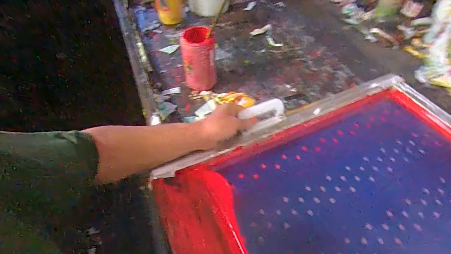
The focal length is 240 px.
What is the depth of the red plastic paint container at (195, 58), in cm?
70.4
